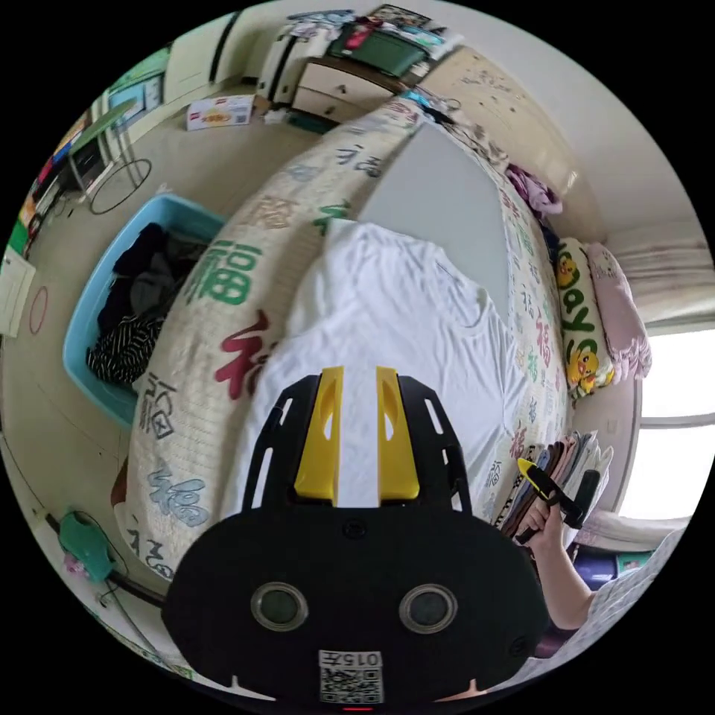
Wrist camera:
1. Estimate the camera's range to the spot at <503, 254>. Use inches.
20.2
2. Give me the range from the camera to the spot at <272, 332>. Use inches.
9.4
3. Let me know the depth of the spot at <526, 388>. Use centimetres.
51.2
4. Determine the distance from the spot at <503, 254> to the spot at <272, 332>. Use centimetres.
69.0
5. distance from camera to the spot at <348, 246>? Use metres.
0.271
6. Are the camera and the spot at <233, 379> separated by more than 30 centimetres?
Nope.
